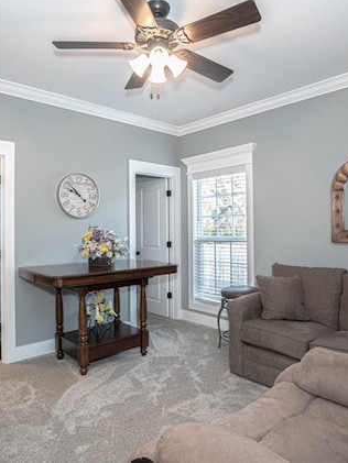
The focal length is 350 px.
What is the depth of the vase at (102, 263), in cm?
346.3
